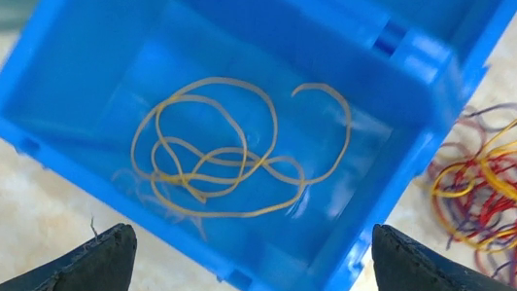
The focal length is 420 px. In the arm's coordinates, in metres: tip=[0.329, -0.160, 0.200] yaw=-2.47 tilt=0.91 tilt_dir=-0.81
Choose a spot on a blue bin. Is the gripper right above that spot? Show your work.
Blue bin: at (377, 20)
Going straight down, the gripper lands at: (279, 214)
Offset right in the picture ≈ 0.055 m
Offset up in the picture ≈ 0.102 m
Picture right, in the arm's axes = (cos(yaw), sin(yaw)) = (cos(-2.47), sin(-2.47)) = (-0.783, -0.622)
Picture up, in the arm's axes = (-sin(yaw), cos(yaw)) = (0.622, -0.783)
Move = offset right * picture right + offset up * picture up = 0.055 * (-0.783, -0.622) + 0.102 * (0.622, -0.783) = (0.020, -0.114) m
Target = tip + move = (0.329, -0.160) + (0.020, -0.114) = (0.349, -0.274) m
Length of the move = sqrt(0.020^2 + (-0.114)^2) = 0.116 m
Lined up (within 0.02 m)? 0.116 >= 0.02, so no
